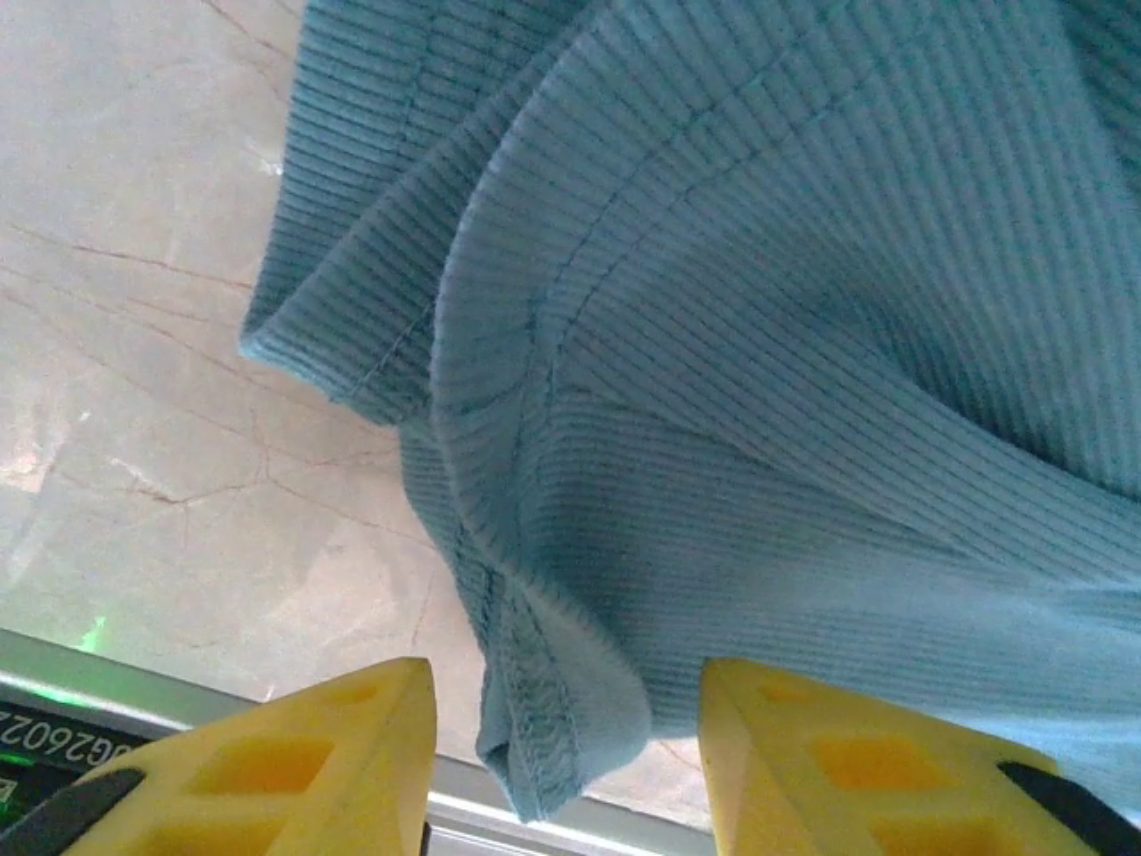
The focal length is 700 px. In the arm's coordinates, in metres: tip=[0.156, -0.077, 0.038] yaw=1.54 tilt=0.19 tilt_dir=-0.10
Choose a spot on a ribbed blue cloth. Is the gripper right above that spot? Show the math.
Ribbed blue cloth: pixel (735, 304)
Spot straight below the gripper: (566, 632)
Error right in the picture ≈ 0.020 m
Error up in the picture ≈ 0.046 m
Picture right, in the arm's axes = (cos(yaw), sin(yaw)) = (cos(1.54), sin(1.54)) = (0.031, 1.000)
Picture up, in the arm's axes = (-sin(yaw), cos(yaw)) = (-1.000, 0.031)
Move = error right × picture right + error up × picture up = 0.020 × (0.031, 1.000) + 0.046 × (-1.000, 0.031) = (-0.045, 0.021) m
New position = tip + move = (0.156, -0.077) + (-0.045, 0.021) = (0.111, -0.056) m
Length of the move = √((-0.045)² + 0.021²) = 0.050 m
Lined up (within 0.02 m)? 0.050 ≥ 0.02, so no
